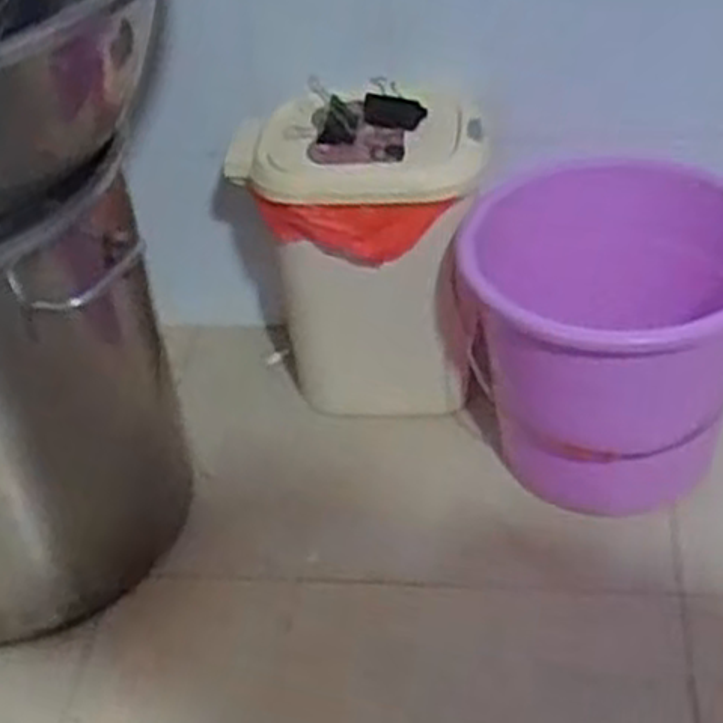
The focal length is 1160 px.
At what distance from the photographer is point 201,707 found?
3.656 feet

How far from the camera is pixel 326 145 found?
1.281 meters

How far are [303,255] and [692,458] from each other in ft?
1.557

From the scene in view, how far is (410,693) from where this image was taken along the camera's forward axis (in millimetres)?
1110

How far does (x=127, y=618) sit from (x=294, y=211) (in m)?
0.474

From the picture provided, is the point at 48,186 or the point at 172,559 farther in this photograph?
the point at 172,559

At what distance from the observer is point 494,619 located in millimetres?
1193

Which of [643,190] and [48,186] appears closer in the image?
[48,186]

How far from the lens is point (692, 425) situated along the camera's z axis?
1.173 meters

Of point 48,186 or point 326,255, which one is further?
point 326,255

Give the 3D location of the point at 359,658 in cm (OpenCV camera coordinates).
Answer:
(-0.2, 29.5, 114.2)

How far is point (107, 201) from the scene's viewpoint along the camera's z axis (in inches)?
42.94

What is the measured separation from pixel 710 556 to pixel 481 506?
25.8 centimetres

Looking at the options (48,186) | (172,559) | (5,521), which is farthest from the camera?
(172,559)

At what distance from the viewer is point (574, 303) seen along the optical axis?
4.362ft

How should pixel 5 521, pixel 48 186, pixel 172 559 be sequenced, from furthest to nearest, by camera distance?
pixel 172 559
pixel 5 521
pixel 48 186

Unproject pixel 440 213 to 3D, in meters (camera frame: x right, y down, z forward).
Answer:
(0.083, -0.156, 1.233)

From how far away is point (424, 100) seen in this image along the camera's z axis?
133.8 cm

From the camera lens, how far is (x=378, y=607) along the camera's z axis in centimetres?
120.2

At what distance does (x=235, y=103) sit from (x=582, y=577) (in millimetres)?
774

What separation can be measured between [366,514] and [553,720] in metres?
0.351

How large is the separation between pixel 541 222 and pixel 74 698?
0.687 metres

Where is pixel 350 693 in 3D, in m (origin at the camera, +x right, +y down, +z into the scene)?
(-0.011, 0.321, 1.115)
